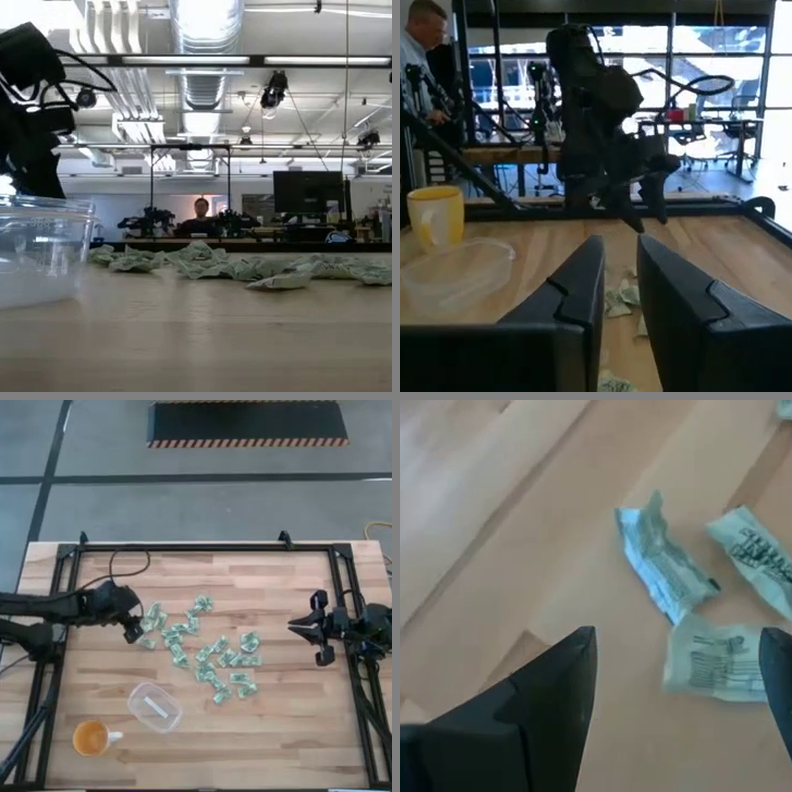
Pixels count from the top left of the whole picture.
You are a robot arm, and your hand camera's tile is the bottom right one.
Q1. How far is the packets at pixel (714,661) displaced vertically from the end effector's aim, in the end effector frame?
(A) down 3.4cm
(B) up 3.4cm
A1. A

Q2. Determine the axial distance between the fingertips and the packets at pixel (714,661).
(A) 4.6cm
(B) 21.3cm
(C) 2.1cm
(D) 9.9cm
A2. A

Q3. Does reaching the packets at pixel (714,661) mean moving the hand left or right?
(A) right
(B) left
A3. A

